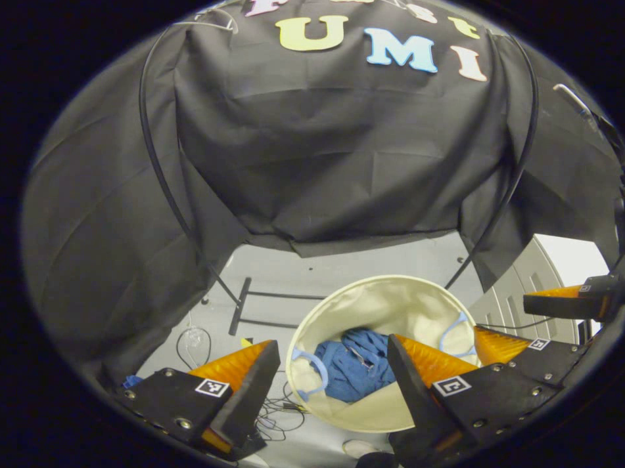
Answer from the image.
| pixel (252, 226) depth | 125.0 centimeters |
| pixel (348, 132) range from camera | 84.4 centimeters |
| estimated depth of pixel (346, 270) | 112.9 centimeters |
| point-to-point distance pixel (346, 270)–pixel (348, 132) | 81.1 centimeters |
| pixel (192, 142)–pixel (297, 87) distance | 59.3 centimeters |
